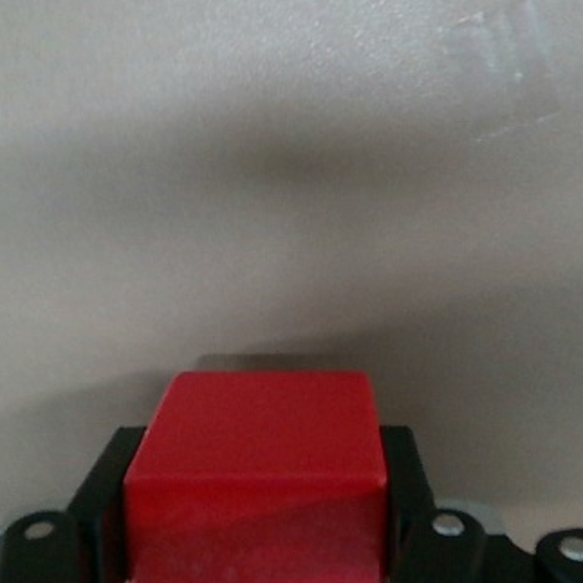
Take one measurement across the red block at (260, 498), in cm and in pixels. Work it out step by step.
Actual size: about 4.7 cm
Endpoints: (125, 498), (385, 498)
Apparent size = 385 - 125 = 260 px
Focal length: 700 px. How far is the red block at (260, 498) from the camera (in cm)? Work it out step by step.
Depth = focal length * actual size / apparent size = 700 * 4.7 / 260 = 12.7 cm
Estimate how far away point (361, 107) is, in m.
0.175
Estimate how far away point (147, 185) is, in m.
0.180
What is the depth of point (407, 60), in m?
0.173
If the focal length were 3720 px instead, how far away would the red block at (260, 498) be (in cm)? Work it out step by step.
Depth = focal length * actual size / apparent size = 3720 * 4.7 / 260 = 67.2 cm
